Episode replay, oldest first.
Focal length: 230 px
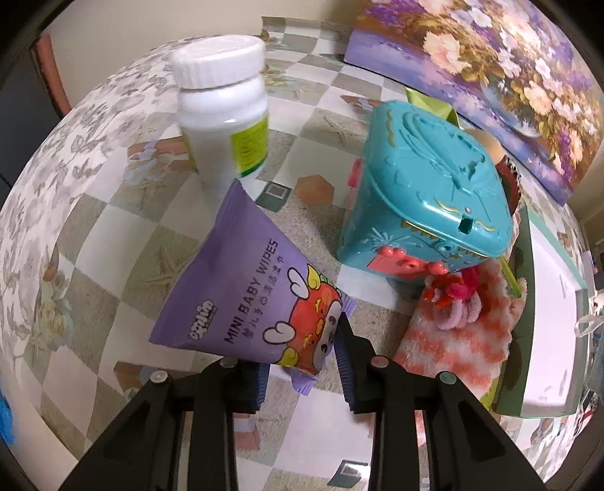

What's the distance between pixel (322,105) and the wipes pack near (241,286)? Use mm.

232

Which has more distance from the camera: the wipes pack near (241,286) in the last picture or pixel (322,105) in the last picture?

pixel (322,105) in the last picture

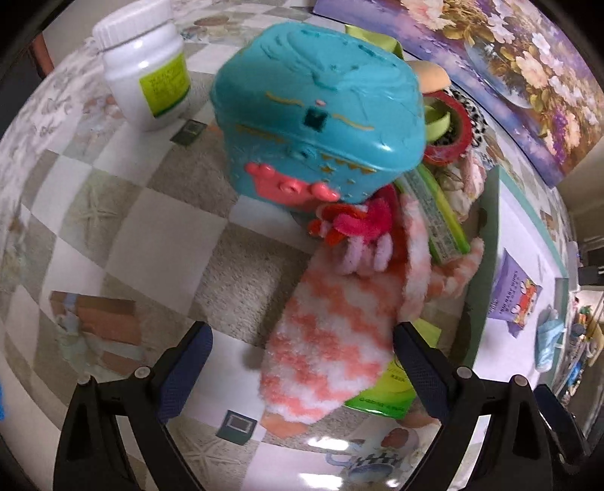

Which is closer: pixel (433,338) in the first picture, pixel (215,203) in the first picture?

pixel (433,338) in the first picture

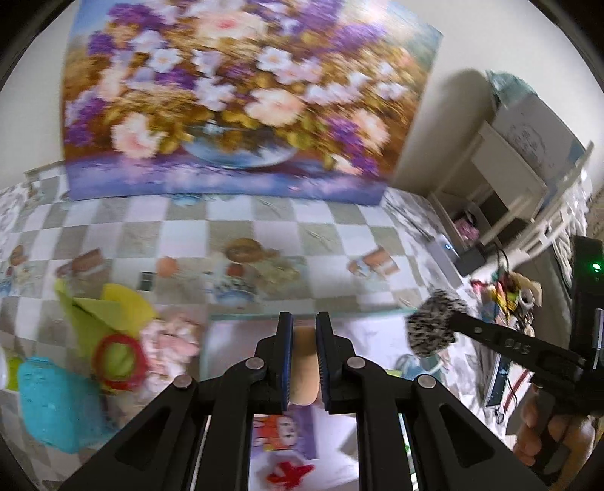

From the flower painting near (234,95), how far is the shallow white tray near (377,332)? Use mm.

378

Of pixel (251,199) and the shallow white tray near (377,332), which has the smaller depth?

shallow white tray near (377,332)

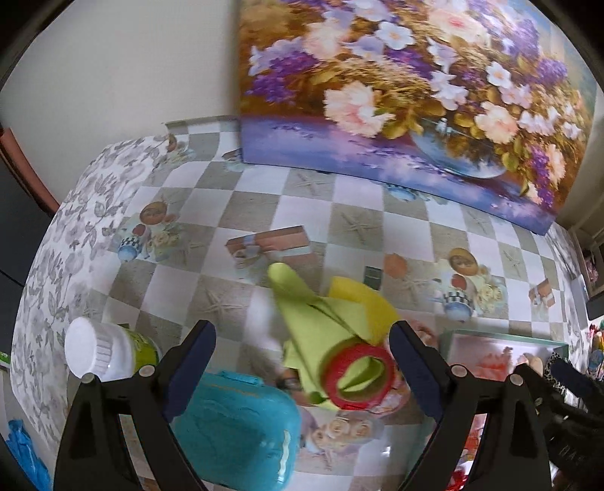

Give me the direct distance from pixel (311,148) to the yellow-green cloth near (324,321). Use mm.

231

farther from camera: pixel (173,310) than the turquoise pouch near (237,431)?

yes

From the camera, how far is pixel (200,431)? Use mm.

103

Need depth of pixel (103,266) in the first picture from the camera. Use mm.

128

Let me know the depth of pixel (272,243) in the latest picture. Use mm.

261

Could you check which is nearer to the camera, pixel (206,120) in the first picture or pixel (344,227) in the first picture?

pixel (206,120) in the first picture

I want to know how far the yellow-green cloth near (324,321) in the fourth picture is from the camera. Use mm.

167

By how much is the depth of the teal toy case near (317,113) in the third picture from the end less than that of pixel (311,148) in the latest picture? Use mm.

231

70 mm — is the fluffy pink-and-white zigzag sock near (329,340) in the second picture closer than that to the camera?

no

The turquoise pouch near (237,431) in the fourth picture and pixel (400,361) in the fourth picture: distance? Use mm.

100

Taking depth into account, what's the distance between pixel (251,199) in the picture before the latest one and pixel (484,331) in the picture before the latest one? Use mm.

350

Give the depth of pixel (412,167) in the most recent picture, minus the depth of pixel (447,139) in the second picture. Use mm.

160

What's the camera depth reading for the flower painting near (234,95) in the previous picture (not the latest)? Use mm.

243

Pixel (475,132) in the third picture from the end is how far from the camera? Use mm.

111

